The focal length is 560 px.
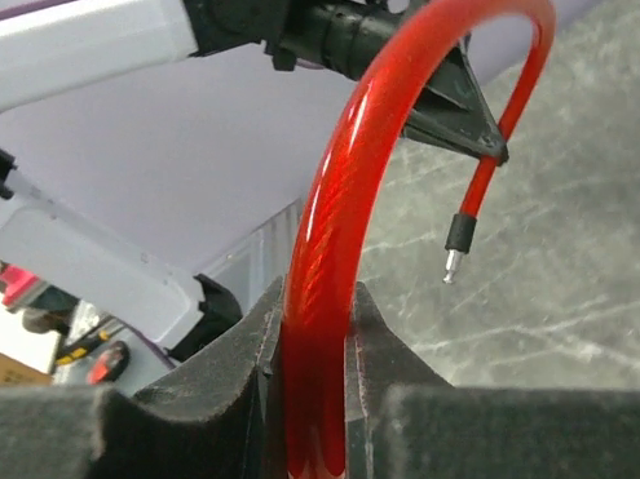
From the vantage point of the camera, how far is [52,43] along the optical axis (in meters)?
0.38

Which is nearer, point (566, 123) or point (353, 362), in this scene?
point (353, 362)

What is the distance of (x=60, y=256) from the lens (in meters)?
0.47

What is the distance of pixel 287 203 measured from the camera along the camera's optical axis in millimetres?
834

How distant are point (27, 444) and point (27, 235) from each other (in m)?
0.47

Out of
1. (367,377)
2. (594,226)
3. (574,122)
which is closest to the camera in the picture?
(367,377)

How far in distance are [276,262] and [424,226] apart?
23.8 centimetres

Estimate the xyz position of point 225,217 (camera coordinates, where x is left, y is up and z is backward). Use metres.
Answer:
(0.140, 0.033, -0.846)

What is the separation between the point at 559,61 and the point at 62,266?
0.56 m

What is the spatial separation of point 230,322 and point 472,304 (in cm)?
22.9

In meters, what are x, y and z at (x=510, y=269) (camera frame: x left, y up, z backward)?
(-0.174, -0.027, -0.508)

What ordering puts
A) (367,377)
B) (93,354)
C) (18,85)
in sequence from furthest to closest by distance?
(93,354) > (18,85) > (367,377)

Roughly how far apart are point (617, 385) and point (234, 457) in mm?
399

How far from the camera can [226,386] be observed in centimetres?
7.9

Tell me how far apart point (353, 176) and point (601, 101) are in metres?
0.54

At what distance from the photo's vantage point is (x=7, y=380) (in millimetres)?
2692

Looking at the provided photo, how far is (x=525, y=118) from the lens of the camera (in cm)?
60.9

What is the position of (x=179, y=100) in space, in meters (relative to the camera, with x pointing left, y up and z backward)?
(0.179, 0.178, -0.715)

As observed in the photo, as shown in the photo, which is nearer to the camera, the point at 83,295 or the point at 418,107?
the point at 418,107

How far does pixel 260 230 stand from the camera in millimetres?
854

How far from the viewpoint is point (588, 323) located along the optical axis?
0.43 metres

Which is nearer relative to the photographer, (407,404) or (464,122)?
(407,404)

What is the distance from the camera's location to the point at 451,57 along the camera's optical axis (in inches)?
15.80
